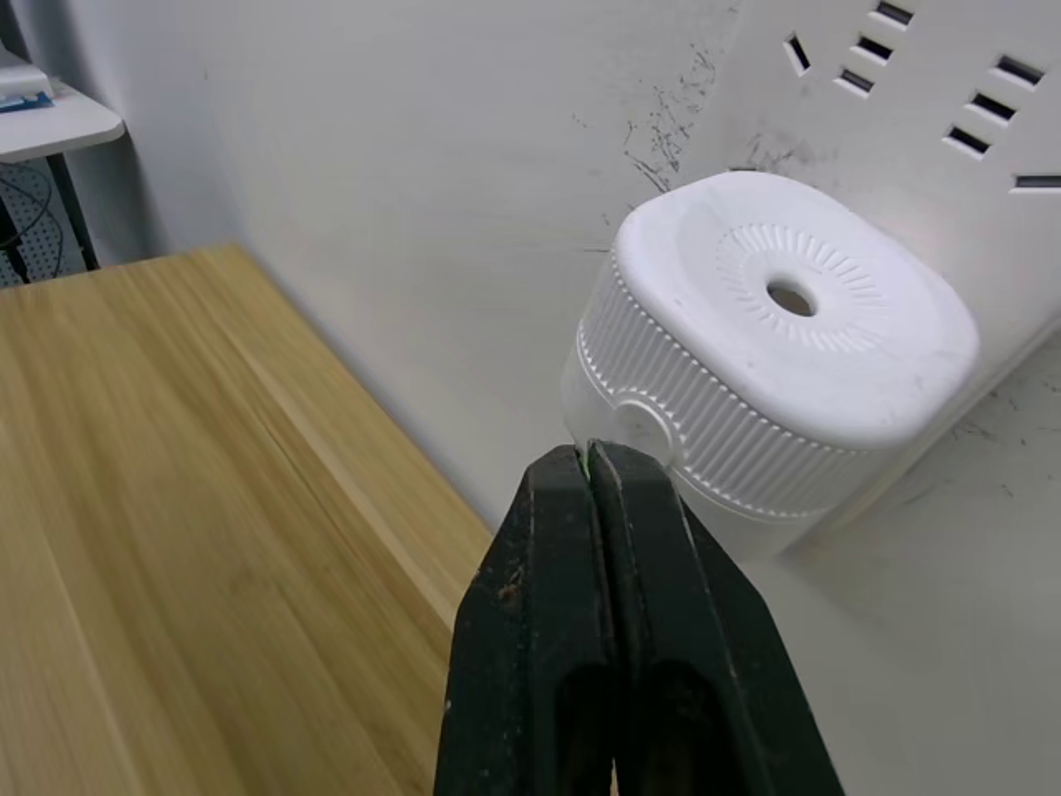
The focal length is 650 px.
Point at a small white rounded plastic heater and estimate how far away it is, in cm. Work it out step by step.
Position in the image: (768, 347)
Edge pixels: (612, 252), (892, 454)
Size in pixels = sqrt((892 - 612)**2 + (454 - 252)**2) = 345 px
Physical size ~ 5.0 cm
Depth = focal length * physical size / size in pixels = 650 * 5.0 / 345 = 9.4 cm
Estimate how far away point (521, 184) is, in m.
0.245
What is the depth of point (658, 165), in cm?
19.5
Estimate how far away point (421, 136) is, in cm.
28.5
